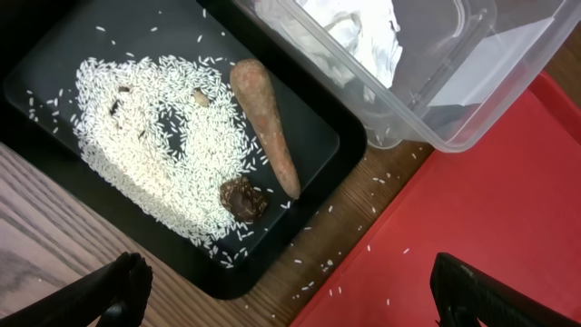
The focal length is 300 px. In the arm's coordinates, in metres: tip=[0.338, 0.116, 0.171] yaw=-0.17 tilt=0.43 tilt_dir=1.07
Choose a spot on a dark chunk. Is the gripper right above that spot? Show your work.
Dark chunk: pixel (242, 197)
Spot straight below the gripper: (261, 192)
Error right in the image ≈ -0.017 m
Error up in the image ≈ -0.002 m
Image right, in the arm's axes = (cos(yaw), sin(yaw)) = (cos(-0.17), sin(-0.17)) = (0.986, -0.169)
Image up, in the arm's axes = (-sin(yaw), cos(yaw)) = (0.169, 0.986)
Move = error right · image right + error up · image up = -0.017 · (0.986, -0.169) + (-0.002) · (0.169, 0.986) = (-0.017, 0.001) m
Target = tip + move = (0.338, 0.116) + (-0.017, 0.001) = (0.321, 0.117) m
Distance to move = √((-0.017)² + 0.001²) = 0.017 m
Lined up (within 0.02 m)? 0.017 < 0.02, so yes
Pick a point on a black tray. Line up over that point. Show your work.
Black tray: pixel (54, 54)
Spot straight below the gripper: (261, 192)
Error right in the image ≈ -0.169 m
Error up in the image ≈ 0.115 m
Image right, in the arm's axes = (cos(yaw), sin(yaw)) = (cos(-0.17), sin(-0.17)) = (0.986, -0.169)
Image up, in the arm's axes = (-sin(yaw), cos(yaw)) = (0.169, 0.986)
Move = error right · image right + error up · image up = -0.169 · (0.986, -0.169) + 0.115 · (0.169, 0.986) = (-0.147, 0.142) m
Target = tip + move = (0.338, 0.116) + (-0.147, 0.142) = (0.191, 0.258) m
Distance to move = √((-0.147)² + 0.142²) = 0.204 m
Lined up already (within 0.02 m)? 0.204 ≥ 0.02, so no
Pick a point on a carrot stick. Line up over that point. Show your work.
Carrot stick: pixel (268, 123)
Spot straight below the gripper: (261, 192)
Error right in the image ≈ 0.004 m
Error up in the image ≈ 0.061 m
Image right, in the arm's axes = (cos(yaw), sin(yaw)) = (cos(-0.17), sin(-0.17)) = (0.986, -0.169)
Image up, in the arm's axes = (-sin(yaw), cos(yaw)) = (0.169, 0.986)
Move = error right · image right + error up · image up = 0.004 · (0.986, -0.169) + 0.061 · (0.169, 0.986) = (0.014, 0.059) m
Target = tip + move = (0.338, 0.116) + (0.014, 0.059) = (0.352, 0.175) m
Distance to move = √(0.014² + 0.059²) = 0.061 m
Lined up already (within 0.02 m)? 0.061 ≥ 0.02, so no
